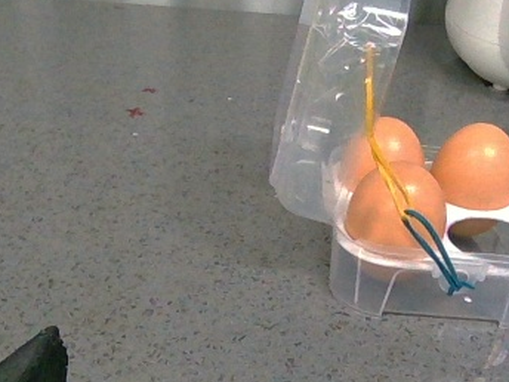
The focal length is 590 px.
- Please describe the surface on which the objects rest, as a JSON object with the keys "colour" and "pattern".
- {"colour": "grey", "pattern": "speckled"}
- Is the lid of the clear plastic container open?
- Yes, it is open.
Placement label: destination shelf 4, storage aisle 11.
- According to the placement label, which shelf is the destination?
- Shelf 4
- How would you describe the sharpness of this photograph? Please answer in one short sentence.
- The image is somewhat soft and grainy, although the main objects remain recognisable.
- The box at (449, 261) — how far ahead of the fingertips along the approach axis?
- roughly 0.115 m
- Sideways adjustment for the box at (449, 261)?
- 0.068 m right
